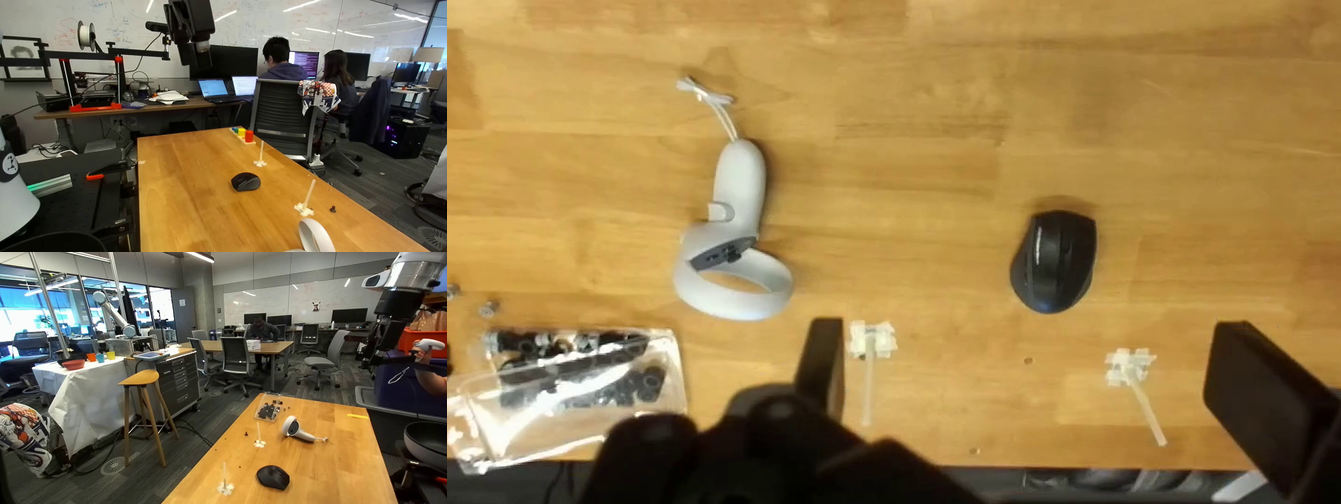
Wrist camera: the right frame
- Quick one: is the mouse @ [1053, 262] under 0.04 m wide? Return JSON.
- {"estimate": false}
